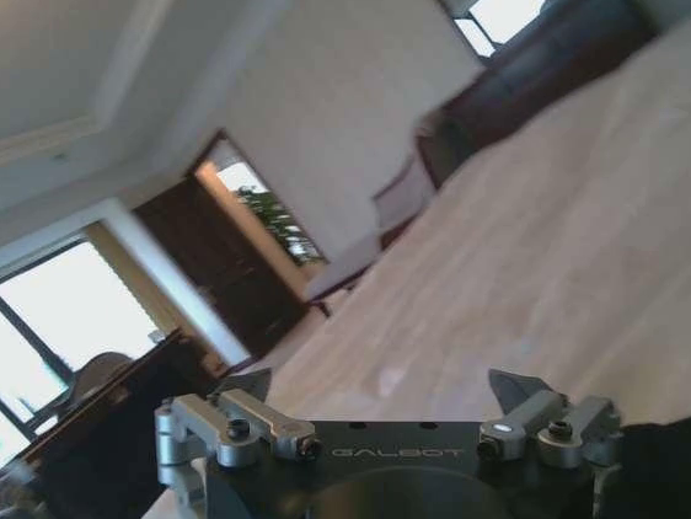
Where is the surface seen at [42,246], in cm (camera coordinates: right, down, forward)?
(-278.4, -11.7, 446.9)

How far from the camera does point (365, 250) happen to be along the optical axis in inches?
149.94

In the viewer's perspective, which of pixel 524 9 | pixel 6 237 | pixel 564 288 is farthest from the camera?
pixel 6 237

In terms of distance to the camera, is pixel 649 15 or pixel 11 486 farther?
pixel 11 486

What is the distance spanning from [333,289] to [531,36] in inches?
89.38

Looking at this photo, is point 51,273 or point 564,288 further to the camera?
point 51,273

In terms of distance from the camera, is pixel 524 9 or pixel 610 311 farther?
pixel 524 9

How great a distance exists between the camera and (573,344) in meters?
0.361

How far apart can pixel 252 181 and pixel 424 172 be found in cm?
241.1

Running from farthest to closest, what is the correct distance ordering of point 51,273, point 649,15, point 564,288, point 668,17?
point 51,273, point 668,17, point 649,15, point 564,288

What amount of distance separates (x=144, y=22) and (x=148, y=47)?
0.617ft

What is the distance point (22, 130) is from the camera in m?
3.546

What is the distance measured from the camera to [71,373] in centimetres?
453.3

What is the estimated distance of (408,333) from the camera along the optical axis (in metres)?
0.611

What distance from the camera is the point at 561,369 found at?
0.348 m

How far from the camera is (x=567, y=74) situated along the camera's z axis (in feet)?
8.856

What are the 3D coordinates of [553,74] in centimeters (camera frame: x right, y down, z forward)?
(119.1, -105.8, 273.2)

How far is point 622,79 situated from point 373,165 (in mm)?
3081

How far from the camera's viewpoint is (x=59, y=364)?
451.5 centimetres

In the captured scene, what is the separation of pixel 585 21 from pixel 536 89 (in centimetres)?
41.3

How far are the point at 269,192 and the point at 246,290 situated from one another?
1127 millimetres

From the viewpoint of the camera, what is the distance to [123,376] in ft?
9.552

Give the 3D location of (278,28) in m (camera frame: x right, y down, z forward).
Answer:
(-0.542, -1.865, 3.936)
